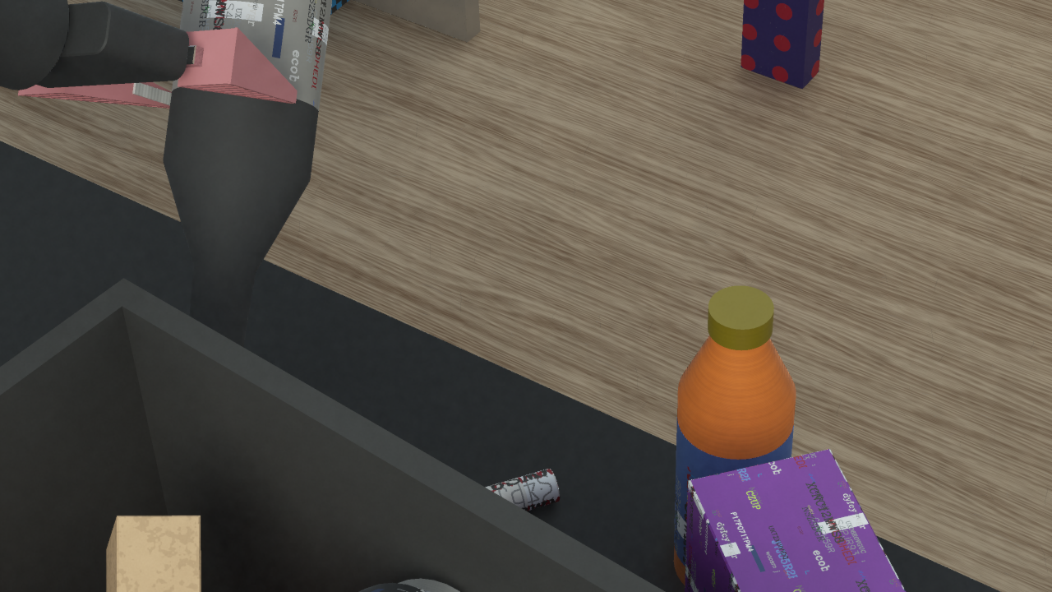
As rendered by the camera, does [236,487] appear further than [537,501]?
No

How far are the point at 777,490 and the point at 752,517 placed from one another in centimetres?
1.9

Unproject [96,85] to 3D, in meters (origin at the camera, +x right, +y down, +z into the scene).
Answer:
(-0.216, -0.106, 1.036)

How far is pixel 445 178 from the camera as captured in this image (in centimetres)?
262.1

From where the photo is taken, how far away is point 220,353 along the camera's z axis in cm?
86.7

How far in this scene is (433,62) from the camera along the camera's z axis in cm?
281.0

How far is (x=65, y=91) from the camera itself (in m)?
1.020

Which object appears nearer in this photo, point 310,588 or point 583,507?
point 310,588

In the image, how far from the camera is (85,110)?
2.754m

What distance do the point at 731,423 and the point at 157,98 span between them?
348mm

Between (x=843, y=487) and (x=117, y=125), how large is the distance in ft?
6.559

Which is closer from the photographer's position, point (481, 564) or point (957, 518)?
point (481, 564)

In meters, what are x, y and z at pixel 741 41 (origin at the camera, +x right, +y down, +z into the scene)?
(0.296, -0.349, 2.824)

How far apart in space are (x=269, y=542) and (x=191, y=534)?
0.374 ft

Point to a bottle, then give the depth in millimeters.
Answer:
[243,153], 1026 millimeters

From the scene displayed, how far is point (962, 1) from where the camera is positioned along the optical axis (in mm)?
2880

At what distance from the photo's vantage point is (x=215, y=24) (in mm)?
1035

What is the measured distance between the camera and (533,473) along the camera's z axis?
108.8 centimetres
